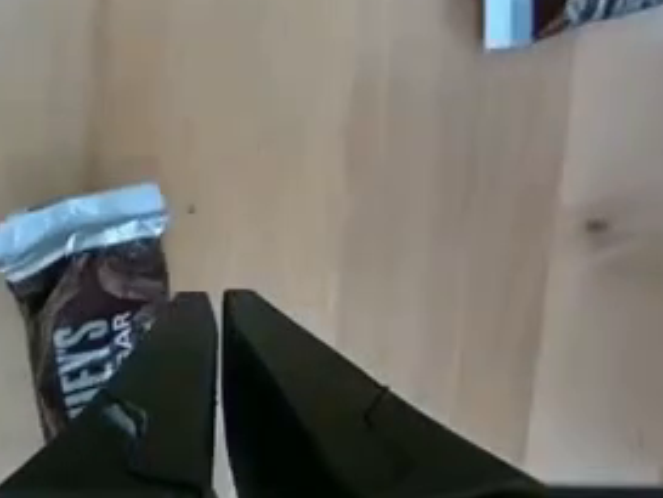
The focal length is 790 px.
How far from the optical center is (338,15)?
0.481 feet

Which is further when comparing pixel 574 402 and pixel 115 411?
pixel 574 402

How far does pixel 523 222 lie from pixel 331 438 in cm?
10.7

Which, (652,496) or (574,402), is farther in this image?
(574,402)

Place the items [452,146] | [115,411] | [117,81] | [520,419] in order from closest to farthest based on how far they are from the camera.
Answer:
[115,411]
[117,81]
[452,146]
[520,419]

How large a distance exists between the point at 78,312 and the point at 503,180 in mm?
87

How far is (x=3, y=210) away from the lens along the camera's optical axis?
136mm

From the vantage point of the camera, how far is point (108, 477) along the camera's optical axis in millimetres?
60

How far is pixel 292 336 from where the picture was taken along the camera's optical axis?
0.095 m

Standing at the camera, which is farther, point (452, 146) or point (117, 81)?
point (452, 146)

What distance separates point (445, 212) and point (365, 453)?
0.326ft

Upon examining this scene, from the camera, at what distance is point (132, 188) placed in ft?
0.434

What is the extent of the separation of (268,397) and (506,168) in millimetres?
94

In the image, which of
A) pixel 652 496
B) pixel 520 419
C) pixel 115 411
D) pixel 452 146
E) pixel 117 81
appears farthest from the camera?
pixel 520 419

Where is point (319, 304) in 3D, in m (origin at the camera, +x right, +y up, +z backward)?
(-0.003, -0.011, -0.161)

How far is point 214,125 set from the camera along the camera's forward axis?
14.5 centimetres

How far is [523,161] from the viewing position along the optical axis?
6.53 inches

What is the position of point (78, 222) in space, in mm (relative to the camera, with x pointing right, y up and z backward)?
(-42, 4, -127)

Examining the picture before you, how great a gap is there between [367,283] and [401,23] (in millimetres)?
50

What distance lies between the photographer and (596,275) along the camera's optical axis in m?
0.178

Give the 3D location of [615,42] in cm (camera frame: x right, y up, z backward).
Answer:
(5.3, 4.0, -16.5)

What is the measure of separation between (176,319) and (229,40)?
6.4cm

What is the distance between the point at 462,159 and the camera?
16.2 cm
